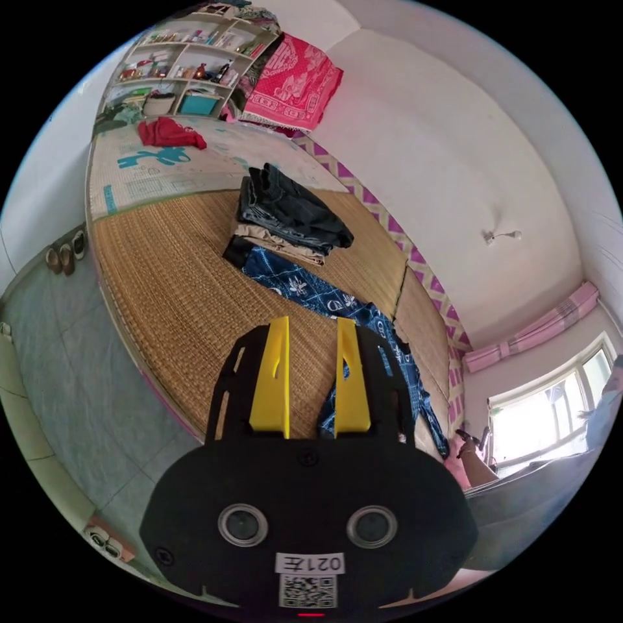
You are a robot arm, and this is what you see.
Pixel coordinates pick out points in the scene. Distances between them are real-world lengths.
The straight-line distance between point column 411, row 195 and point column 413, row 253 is 2 ft.
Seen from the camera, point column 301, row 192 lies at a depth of 2 ft.
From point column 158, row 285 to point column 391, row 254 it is 5 ft.
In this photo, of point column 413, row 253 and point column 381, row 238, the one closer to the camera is point column 381, row 238.
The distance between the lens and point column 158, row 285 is 1 ft.
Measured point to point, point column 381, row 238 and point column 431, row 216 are 2 ft apart.
